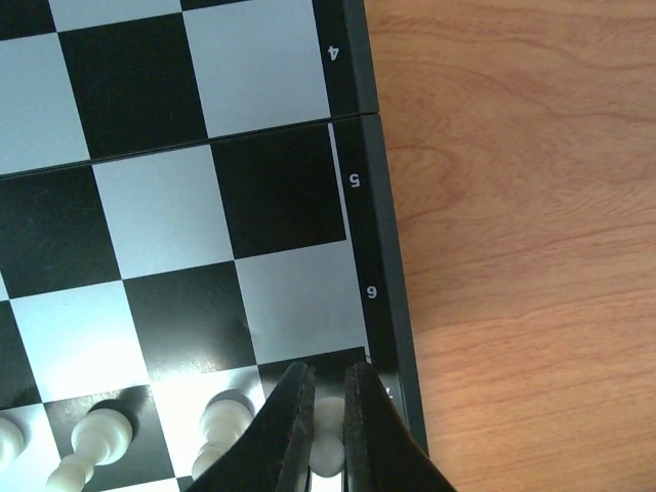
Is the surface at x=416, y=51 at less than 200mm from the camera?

yes

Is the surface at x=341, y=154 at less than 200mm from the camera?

yes

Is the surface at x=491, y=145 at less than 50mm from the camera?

no

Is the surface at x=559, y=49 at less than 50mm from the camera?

no

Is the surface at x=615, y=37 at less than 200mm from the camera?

yes

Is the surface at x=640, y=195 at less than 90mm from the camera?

no

